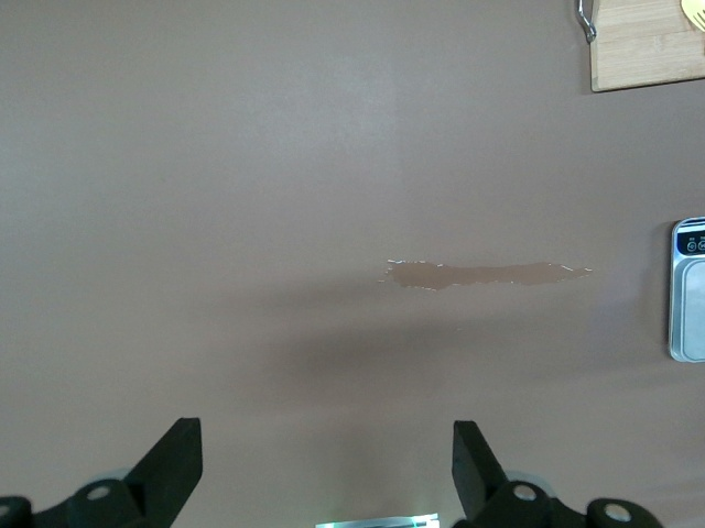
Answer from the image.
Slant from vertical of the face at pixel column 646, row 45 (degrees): 89
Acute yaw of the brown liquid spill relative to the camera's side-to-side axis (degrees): 1
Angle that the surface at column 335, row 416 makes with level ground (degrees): 0
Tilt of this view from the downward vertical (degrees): 11
